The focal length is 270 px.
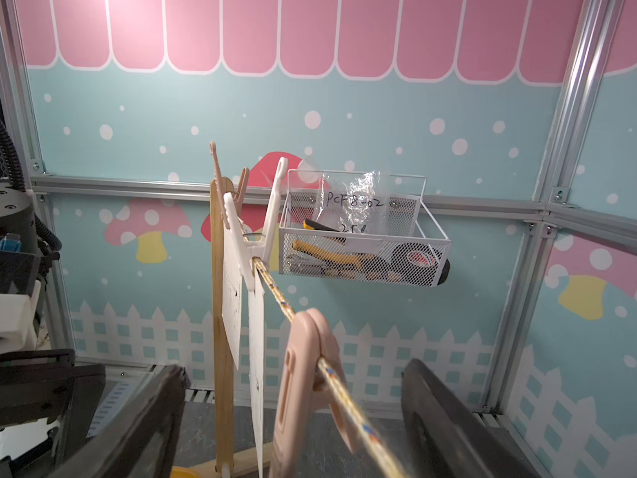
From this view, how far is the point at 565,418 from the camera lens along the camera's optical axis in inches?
21.37

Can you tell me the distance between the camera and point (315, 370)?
0.090 metres

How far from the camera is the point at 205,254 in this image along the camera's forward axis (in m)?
0.571

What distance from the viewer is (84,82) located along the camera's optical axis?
465 mm

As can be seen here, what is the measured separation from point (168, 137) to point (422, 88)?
48.6 cm

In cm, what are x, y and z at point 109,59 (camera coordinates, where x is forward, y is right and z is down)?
(45.8, -38.8, -31.0)

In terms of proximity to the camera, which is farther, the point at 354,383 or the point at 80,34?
the point at 354,383

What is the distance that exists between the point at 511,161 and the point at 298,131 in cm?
40.6

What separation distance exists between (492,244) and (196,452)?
0.675 metres

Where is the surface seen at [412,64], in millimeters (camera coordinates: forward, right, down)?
(502, 165, -292)

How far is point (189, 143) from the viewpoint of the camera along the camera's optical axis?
0.508m

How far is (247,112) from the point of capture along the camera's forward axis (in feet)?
1.646

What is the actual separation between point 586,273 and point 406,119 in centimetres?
38.7

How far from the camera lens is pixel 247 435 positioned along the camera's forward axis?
1.703 feet

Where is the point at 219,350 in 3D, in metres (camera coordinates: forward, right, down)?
(0.372, -0.139, 0.144)

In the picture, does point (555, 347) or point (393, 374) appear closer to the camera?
point (555, 347)

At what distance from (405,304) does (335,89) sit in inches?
17.33

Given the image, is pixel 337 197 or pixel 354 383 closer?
pixel 337 197

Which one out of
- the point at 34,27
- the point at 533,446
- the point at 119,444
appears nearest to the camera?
the point at 119,444

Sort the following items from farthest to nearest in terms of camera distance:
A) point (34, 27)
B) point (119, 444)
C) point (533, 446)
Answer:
1. point (533, 446)
2. point (34, 27)
3. point (119, 444)

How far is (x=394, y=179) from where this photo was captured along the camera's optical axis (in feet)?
1.763

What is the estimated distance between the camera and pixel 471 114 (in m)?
0.531

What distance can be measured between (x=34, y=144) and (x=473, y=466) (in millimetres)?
761
